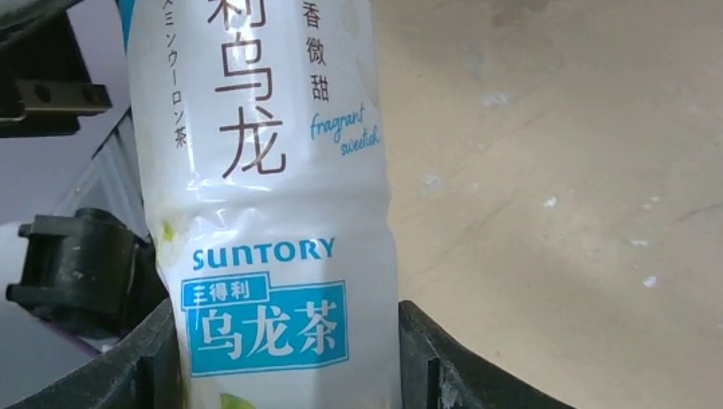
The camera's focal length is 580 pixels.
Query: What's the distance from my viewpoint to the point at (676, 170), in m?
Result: 0.325 meters
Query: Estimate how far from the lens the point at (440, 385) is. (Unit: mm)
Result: 99 millimeters
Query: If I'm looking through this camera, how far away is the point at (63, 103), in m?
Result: 0.181 meters
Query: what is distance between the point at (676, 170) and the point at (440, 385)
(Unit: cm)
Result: 27.7 centimeters
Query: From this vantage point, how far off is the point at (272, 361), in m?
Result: 0.109 meters
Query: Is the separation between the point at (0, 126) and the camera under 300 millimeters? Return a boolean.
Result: True
